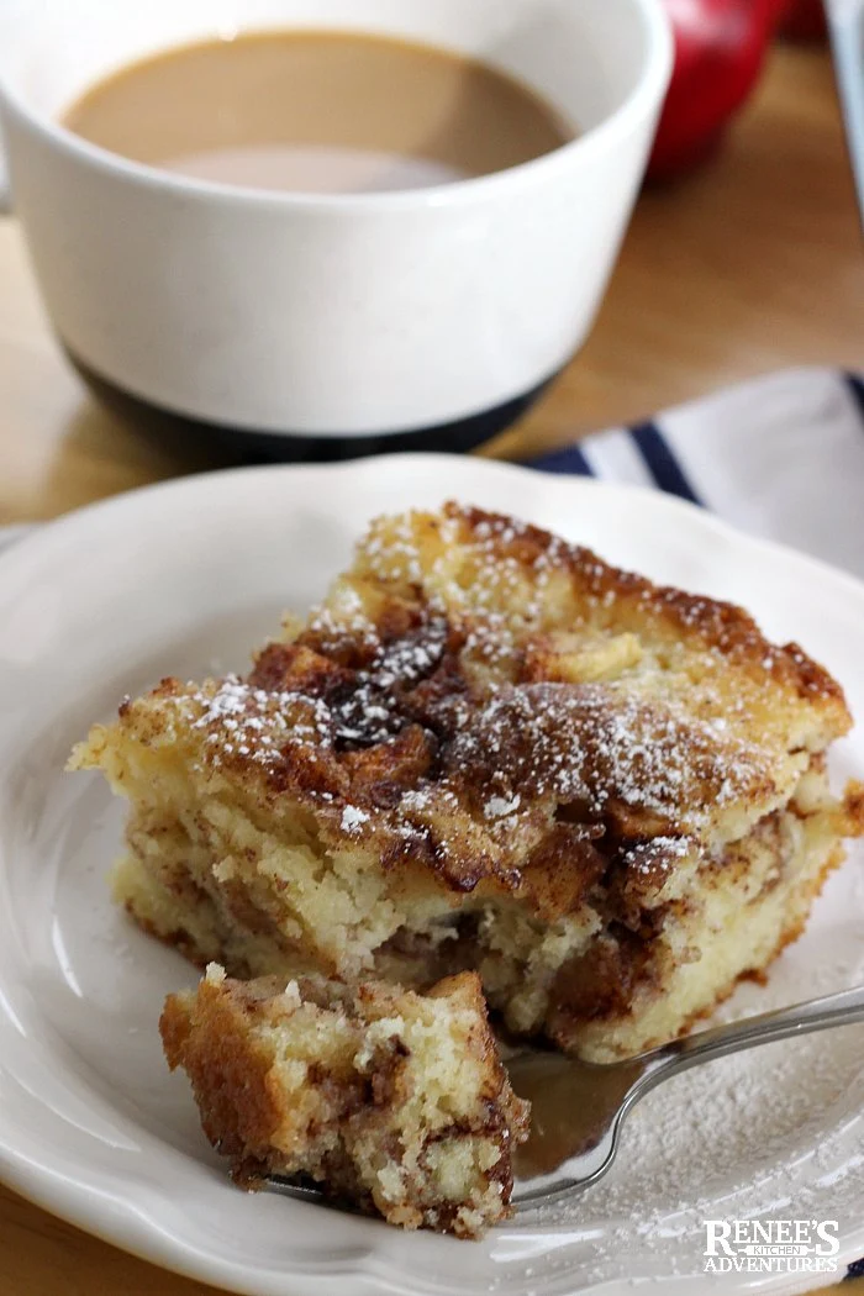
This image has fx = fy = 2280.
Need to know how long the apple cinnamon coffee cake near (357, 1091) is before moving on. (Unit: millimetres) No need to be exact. 42 mm
